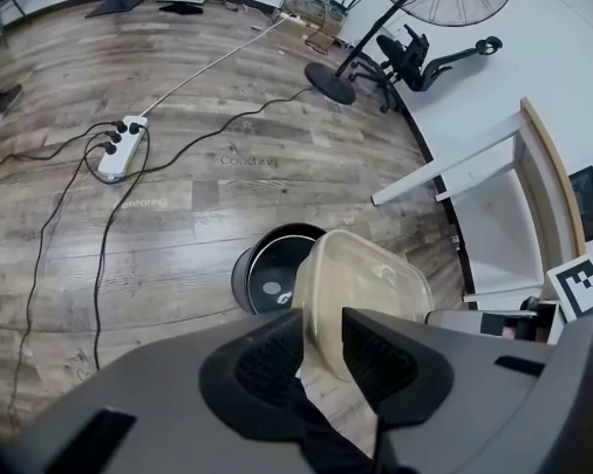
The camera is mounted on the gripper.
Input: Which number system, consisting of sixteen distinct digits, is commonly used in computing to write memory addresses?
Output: Hexadecimal
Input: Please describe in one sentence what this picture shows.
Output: A gripper's dark jaws are positioned around a translucent beige plastic container beside a round black container, above a wood-patterned floor with cables, a power strip and some furniture.
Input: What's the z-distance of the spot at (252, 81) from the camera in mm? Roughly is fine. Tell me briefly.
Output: Roughly 738 mm from the viewpoint.
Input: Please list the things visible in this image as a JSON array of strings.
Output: ["gripper jaws", "translucent beige plastic container", "round black container", "white power strip", "black cables", "standing fan", "black office chair", "white furniture with a wood-coloured edge", "black-and-white printed marker", "wood-patterned floor"]
